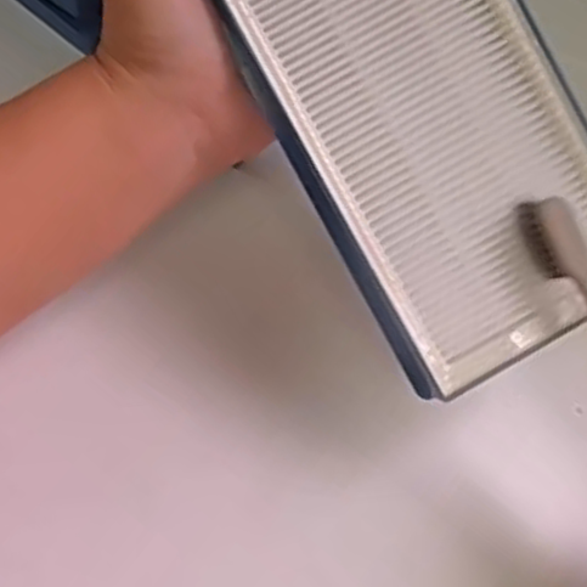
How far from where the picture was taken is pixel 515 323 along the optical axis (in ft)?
0.94

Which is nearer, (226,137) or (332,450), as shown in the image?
(226,137)

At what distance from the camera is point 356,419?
32.9 cm

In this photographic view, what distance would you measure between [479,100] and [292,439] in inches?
5.46

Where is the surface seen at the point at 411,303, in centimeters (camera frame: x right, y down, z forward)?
(3.6, 0.2, 27.8)

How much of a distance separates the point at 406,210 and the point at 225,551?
135 millimetres

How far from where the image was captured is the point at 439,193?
0.28 meters

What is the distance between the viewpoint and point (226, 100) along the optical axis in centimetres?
27.0

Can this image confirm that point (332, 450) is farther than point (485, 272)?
Yes

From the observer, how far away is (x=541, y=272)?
284 mm

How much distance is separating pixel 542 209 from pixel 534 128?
0.03 meters

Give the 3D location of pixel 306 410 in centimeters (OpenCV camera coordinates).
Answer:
(0.4, 4.3, 33.3)

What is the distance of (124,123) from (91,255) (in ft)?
0.15

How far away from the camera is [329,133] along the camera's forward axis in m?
0.27

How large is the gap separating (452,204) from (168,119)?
0.09 m

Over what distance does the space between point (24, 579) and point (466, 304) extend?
17.5cm

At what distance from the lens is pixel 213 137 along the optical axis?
276 millimetres

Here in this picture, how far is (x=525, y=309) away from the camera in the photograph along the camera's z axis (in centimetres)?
28.6

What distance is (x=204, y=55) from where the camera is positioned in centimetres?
25.9

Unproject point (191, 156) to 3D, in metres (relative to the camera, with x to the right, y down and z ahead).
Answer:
(-0.033, -0.045, 0.277)
